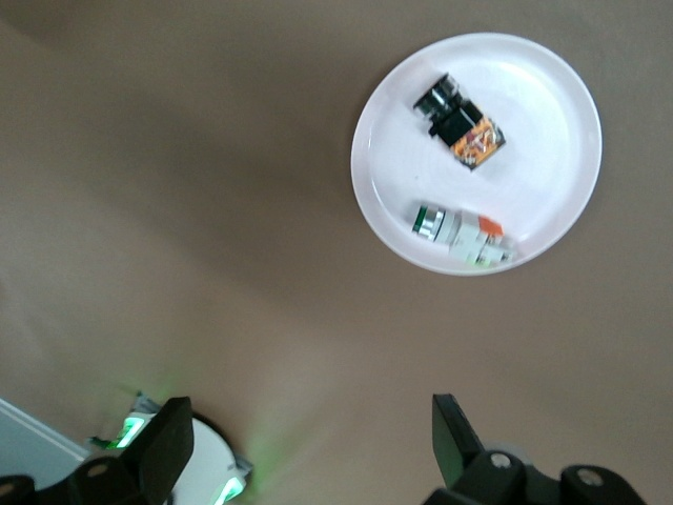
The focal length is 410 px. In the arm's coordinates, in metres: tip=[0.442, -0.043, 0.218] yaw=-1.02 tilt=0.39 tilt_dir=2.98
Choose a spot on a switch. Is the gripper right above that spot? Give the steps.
Switch: at (460, 124)
Going straight down, the gripper lands at: (388, 226)
Offset right in the image ≈ 0.051 m
Offset up in the image ≈ 0.089 m
Image right, in the arm's axes = (cos(yaw), sin(yaw)) = (cos(-1.02), sin(-1.02)) = (0.523, -0.852)
Image up, in the arm's axes = (-sin(yaw), cos(yaw)) = (0.852, 0.523)
Move = offset right · image right + offset up · image up = 0.051 · (0.523, -0.852) + 0.089 · (0.852, 0.523) = (0.103, 0.003) m
Target = tip + move = (0.442, -0.043) + (0.103, 0.003) = (0.545, -0.040) m
Length of the move = √(0.103² + 0.003²) = 0.103 m
Lined up (within 0.02 m)? 0.103 ≥ 0.02, so no
